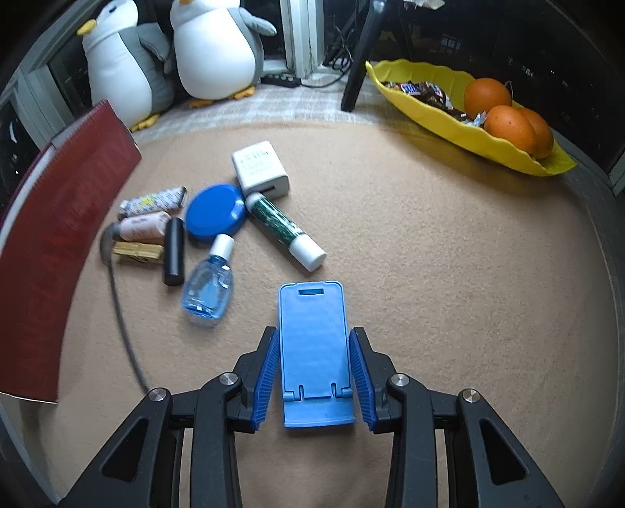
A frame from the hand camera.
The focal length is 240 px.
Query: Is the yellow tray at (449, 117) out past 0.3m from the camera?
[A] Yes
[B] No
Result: [B] No
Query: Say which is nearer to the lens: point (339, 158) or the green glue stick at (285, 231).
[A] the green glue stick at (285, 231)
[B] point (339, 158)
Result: [A] the green glue stick at (285, 231)
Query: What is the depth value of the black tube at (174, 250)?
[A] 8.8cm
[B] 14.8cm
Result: [B] 14.8cm
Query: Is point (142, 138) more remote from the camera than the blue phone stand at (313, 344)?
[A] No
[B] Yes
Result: [B] Yes
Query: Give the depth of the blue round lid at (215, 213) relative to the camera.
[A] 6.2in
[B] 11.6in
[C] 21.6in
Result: [A] 6.2in
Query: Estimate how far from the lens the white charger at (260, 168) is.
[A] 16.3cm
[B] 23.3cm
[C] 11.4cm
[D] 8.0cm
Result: [A] 16.3cm
